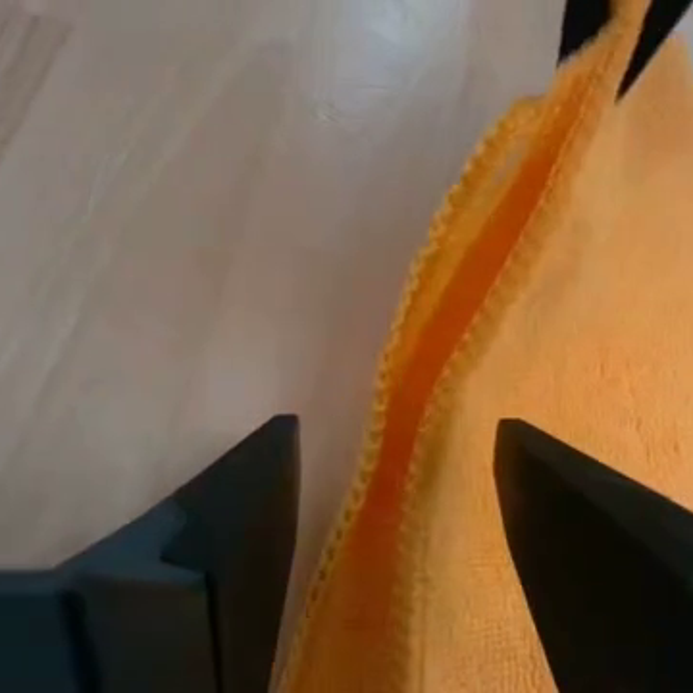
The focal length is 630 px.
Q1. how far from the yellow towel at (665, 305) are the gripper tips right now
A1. 10.7 cm

